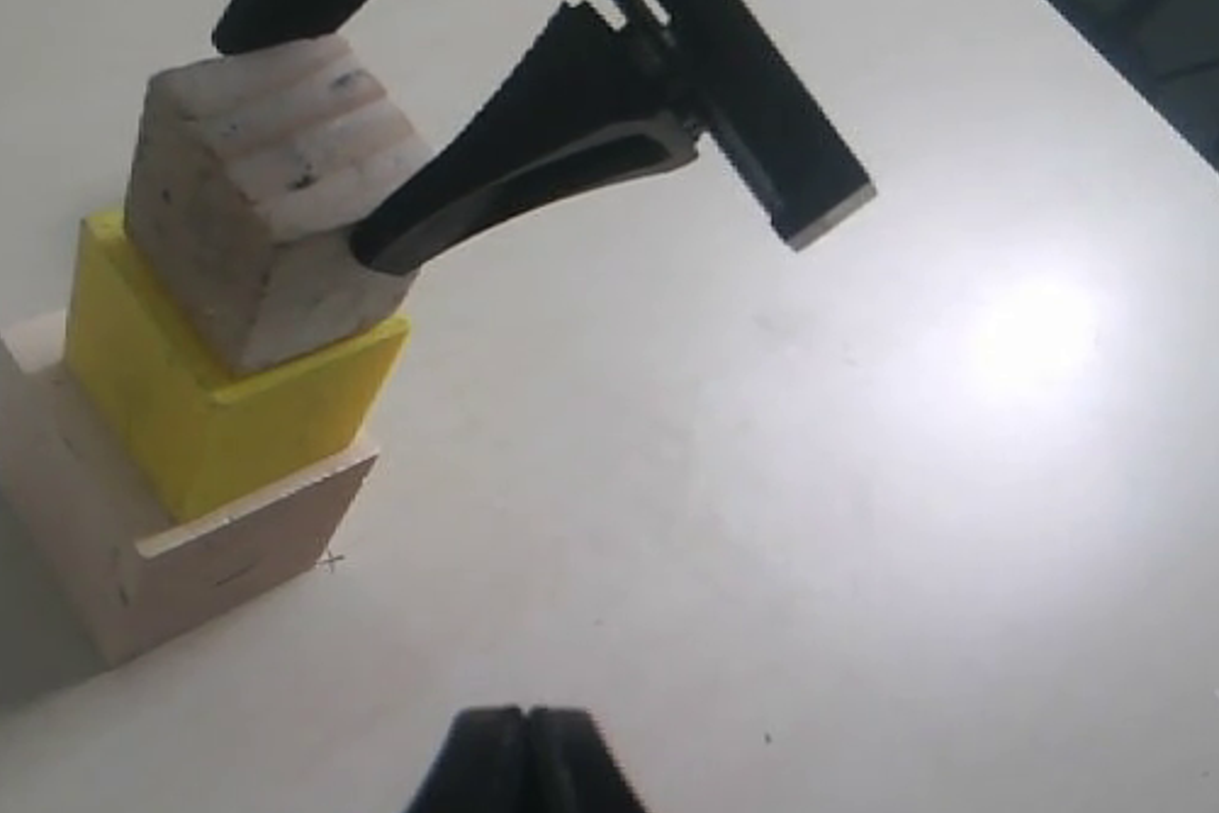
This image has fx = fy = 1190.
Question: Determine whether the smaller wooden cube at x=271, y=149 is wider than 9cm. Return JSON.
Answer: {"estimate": false}

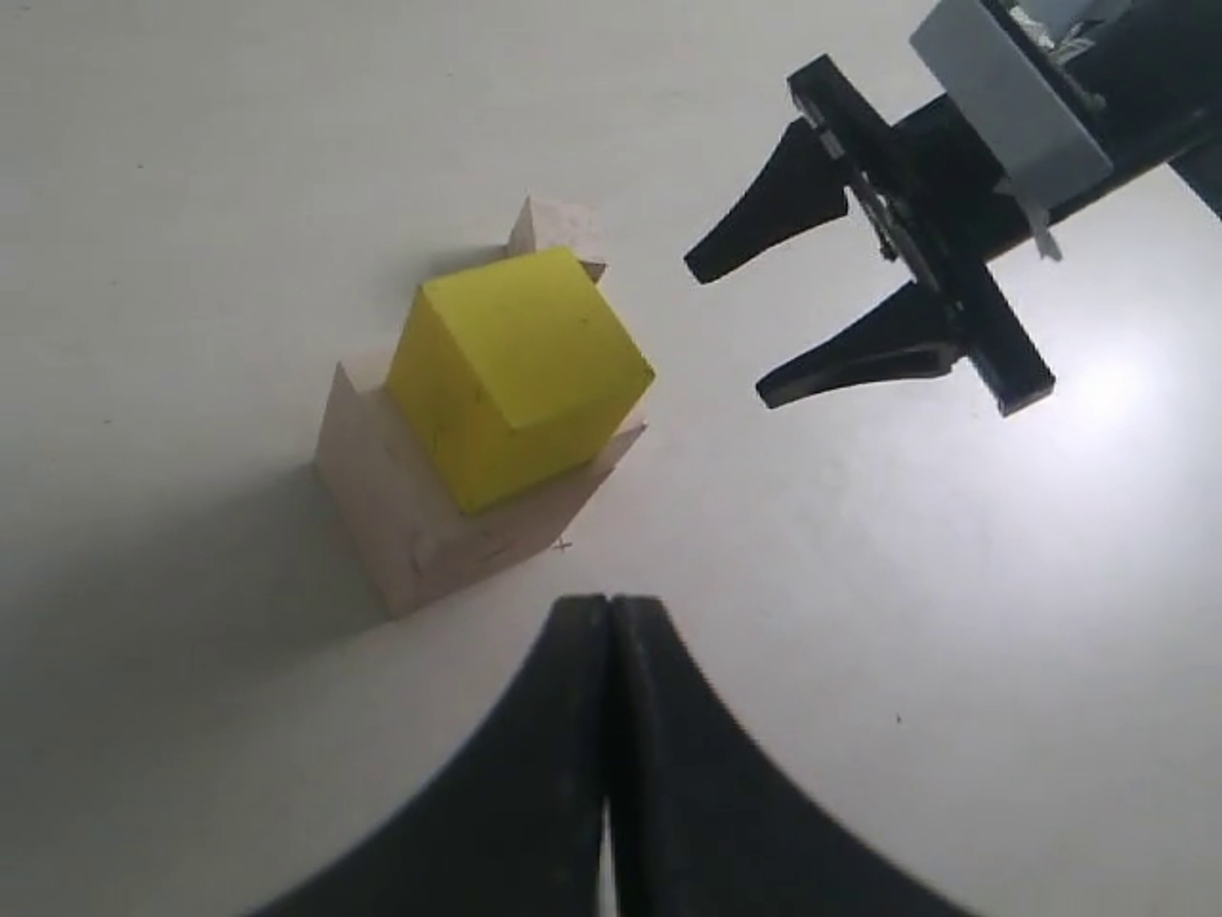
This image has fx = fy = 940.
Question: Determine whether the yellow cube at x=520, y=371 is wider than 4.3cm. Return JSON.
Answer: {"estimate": true}

